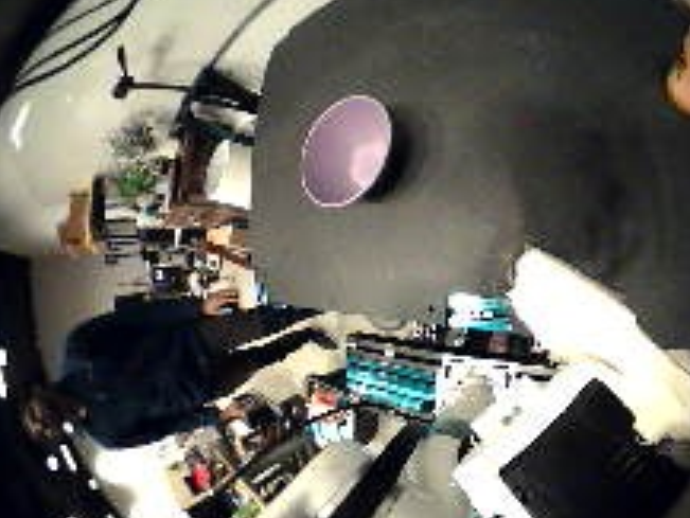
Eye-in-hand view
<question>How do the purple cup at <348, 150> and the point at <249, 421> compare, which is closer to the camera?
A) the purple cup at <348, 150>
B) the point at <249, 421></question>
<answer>A</answer>
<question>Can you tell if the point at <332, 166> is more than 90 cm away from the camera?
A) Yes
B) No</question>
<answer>B</answer>
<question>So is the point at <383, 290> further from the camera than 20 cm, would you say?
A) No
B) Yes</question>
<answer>B</answer>
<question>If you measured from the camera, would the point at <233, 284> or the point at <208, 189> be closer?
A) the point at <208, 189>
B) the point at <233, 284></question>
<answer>A</answer>
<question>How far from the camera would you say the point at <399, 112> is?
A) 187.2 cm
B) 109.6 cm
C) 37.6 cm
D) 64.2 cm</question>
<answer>C</answer>
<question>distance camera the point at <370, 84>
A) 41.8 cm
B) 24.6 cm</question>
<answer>A</answer>
